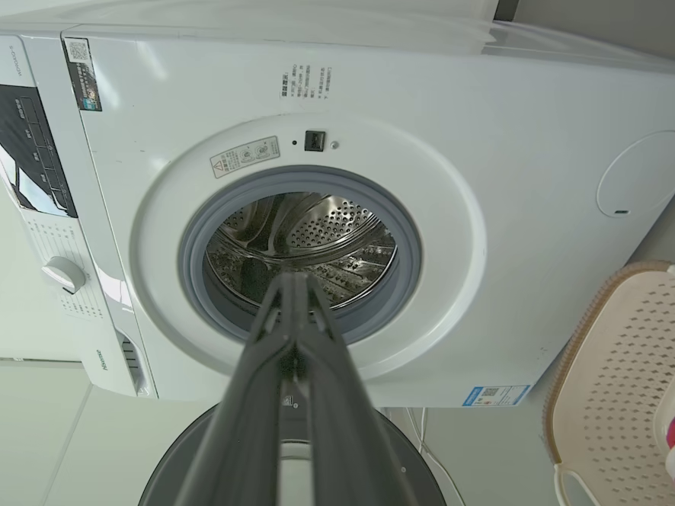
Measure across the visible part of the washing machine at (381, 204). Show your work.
Real span ~ 81.3 cm
Endpoints: (9, 192), (659, 214)
Span in pixels = sqrt((659 - 9)**2 + (214 - 192)**2) = 650 px
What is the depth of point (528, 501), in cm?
74.2
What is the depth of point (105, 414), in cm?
138.7
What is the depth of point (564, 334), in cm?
60.4
